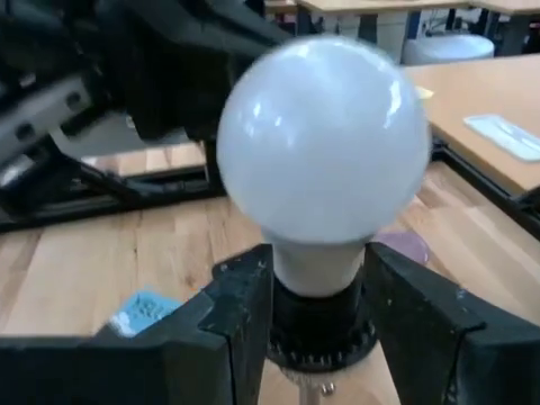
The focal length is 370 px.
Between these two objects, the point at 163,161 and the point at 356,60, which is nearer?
the point at 356,60

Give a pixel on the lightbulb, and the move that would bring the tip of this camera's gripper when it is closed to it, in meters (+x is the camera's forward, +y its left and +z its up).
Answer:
[321, 142], offset (-0.033, 0.005, 0.031)

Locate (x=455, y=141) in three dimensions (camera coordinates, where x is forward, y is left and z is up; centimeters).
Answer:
(65.6, -34.3, 11.4)

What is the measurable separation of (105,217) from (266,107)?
486 millimetres

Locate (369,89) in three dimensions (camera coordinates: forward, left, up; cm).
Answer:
(7.8, -2.2, 2.5)

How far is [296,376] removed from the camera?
120 millimetres

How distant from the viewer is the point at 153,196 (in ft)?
1.682

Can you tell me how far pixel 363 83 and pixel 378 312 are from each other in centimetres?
5.7

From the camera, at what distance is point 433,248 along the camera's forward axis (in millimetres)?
434

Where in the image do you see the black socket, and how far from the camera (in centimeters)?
(315, 326), 11.4 centimeters

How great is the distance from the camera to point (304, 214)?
0.081 metres

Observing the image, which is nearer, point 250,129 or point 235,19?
point 250,129

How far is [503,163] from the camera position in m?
0.584

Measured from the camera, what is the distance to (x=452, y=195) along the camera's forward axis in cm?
51.5

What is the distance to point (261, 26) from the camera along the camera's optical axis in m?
0.155

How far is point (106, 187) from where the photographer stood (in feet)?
1.628

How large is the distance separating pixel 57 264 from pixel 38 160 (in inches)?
13.99

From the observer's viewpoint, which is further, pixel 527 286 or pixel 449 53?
pixel 449 53

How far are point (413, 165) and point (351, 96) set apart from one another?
2.2 centimetres
